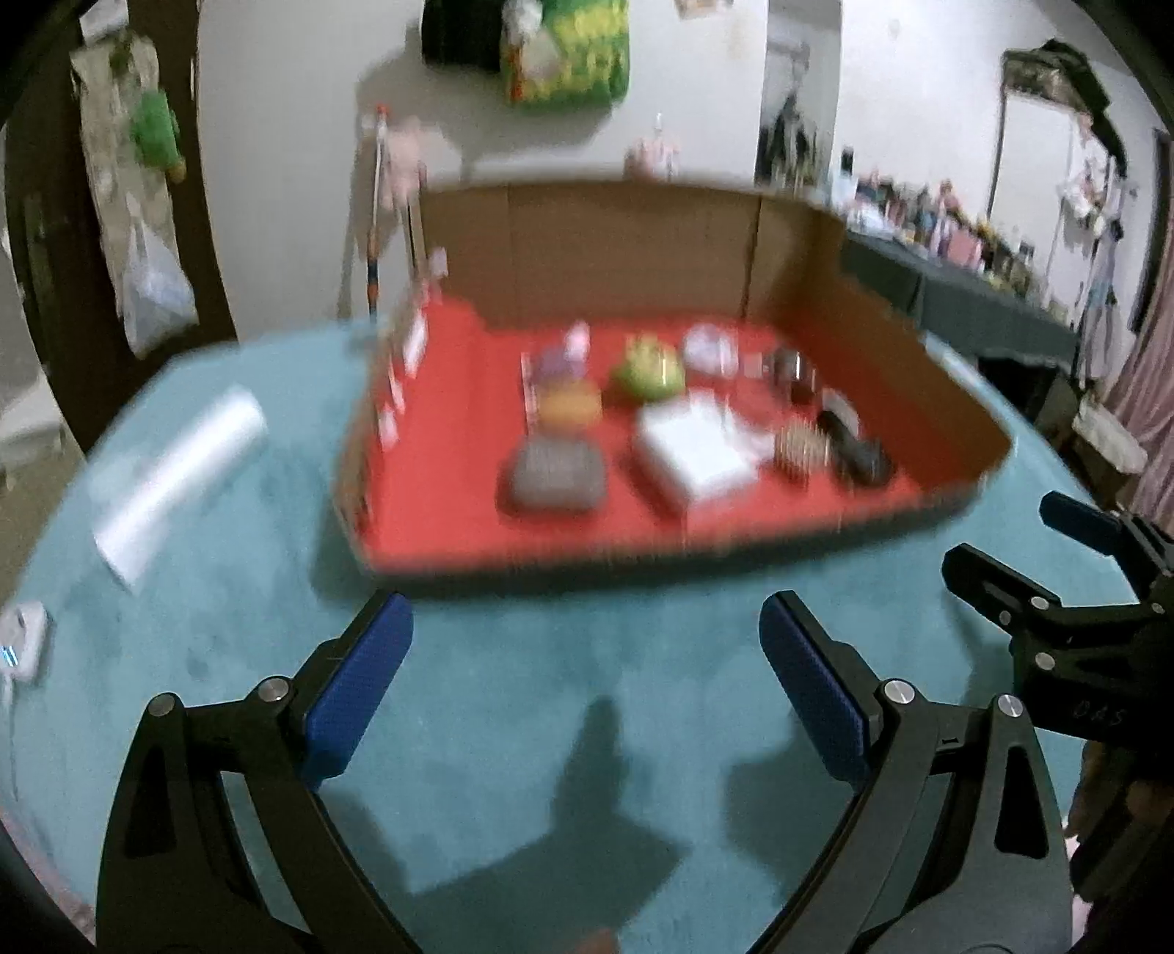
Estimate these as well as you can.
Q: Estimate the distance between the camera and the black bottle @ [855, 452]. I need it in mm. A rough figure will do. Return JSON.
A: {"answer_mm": 236}
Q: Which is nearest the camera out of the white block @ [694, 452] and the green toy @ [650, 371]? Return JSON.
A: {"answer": "white block"}
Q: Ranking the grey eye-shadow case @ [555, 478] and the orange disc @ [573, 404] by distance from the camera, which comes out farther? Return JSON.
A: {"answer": "orange disc"}
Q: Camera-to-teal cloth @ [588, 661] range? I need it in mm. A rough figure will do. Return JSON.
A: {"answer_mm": 167}
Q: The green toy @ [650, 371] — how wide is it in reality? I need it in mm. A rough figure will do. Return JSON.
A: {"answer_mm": 42}
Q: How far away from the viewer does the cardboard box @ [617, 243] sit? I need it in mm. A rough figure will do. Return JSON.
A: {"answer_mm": 332}
